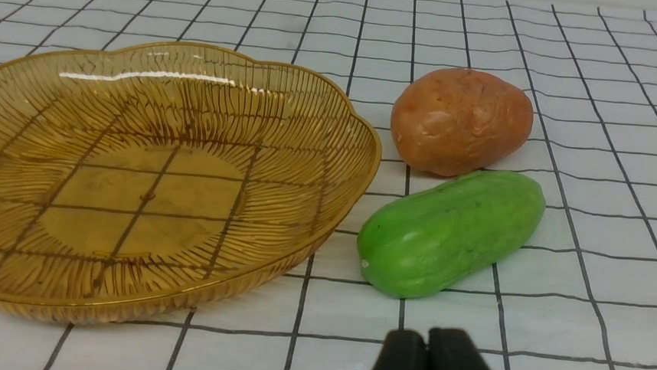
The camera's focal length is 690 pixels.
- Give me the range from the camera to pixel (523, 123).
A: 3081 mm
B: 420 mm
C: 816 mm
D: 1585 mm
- B
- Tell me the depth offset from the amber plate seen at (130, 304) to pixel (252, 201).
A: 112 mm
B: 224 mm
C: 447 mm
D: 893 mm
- A
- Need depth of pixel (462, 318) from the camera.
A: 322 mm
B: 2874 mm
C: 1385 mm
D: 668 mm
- A
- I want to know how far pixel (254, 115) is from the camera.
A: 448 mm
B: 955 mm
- A
